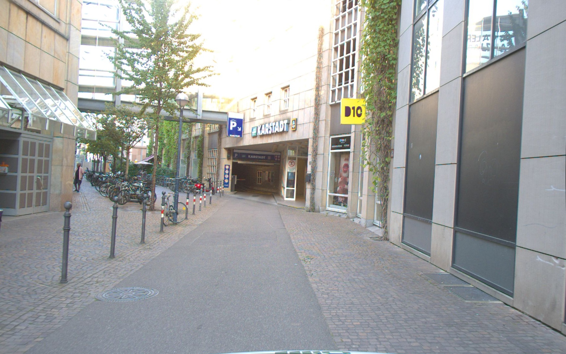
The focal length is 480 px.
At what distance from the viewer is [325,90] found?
2138 centimetres

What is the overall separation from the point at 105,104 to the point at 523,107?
2486cm

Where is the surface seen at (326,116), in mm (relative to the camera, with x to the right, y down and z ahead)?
(1715, -2425, 21231)

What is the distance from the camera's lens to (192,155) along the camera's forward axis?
44.6m

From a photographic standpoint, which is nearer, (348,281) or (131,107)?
(348,281)

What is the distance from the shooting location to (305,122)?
75.6 ft

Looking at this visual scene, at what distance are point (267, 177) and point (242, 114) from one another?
10.4m

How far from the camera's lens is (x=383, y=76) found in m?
12.4

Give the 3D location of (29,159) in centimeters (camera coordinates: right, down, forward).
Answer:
(-765, -42, 1412)

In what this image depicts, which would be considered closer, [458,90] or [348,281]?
[348,281]

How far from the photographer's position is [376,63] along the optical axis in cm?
1244

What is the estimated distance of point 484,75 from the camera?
279 inches

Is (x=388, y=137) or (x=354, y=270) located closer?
(x=354, y=270)

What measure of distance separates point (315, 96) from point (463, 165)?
48.0 feet

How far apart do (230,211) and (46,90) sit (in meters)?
8.64

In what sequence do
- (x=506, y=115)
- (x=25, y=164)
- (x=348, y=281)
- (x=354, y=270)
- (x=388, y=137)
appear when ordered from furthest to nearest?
(x=25, y=164) > (x=388, y=137) > (x=354, y=270) > (x=348, y=281) > (x=506, y=115)

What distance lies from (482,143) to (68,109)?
12.5 metres

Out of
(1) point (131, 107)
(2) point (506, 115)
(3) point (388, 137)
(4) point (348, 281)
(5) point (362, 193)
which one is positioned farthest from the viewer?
(1) point (131, 107)

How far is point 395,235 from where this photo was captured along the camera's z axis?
11.4 metres

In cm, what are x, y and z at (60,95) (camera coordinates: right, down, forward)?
(-748, -248, 1568)

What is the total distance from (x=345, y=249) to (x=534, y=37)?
5.70 m

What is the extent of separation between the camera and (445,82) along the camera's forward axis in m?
8.52

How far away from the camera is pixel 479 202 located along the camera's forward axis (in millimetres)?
6998
